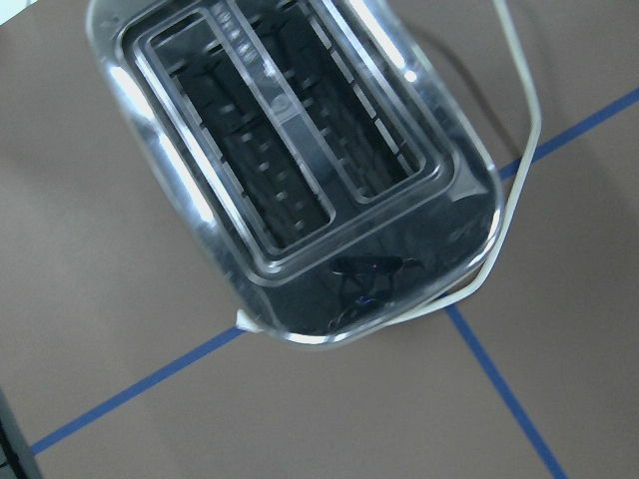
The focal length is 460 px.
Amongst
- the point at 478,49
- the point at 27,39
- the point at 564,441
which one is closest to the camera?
the point at 564,441

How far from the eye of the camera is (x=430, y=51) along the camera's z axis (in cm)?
43.1

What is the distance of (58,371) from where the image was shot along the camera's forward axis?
0.438m

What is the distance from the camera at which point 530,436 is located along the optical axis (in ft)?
1.262

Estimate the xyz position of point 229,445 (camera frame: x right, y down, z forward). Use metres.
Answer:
(-0.080, 0.182, 0.412)

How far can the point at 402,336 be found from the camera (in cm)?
40.6

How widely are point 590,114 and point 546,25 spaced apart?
0.091 metres

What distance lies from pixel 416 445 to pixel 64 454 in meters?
0.324

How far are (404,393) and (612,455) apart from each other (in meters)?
0.173

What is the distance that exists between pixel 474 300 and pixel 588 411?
4.95 inches

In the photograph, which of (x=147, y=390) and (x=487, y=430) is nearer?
(x=487, y=430)

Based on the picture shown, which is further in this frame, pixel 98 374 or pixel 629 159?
pixel 98 374

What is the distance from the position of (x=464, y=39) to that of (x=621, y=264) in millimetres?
241

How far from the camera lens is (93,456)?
1.398ft

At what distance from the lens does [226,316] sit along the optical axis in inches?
16.97

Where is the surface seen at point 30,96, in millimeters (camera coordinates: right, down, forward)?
(-296, -149, 473)

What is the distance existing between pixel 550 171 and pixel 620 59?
4.66 inches

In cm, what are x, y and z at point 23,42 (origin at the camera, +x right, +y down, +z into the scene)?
(-31.8, -21.4, 49.4)

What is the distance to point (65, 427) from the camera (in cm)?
43.3

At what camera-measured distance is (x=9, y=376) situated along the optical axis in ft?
1.452

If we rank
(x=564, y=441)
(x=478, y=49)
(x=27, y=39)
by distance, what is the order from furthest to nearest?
1. (x=27, y=39)
2. (x=478, y=49)
3. (x=564, y=441)

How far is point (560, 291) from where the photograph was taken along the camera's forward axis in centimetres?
39.2

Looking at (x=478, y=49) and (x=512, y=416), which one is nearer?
(x=512, y=416)
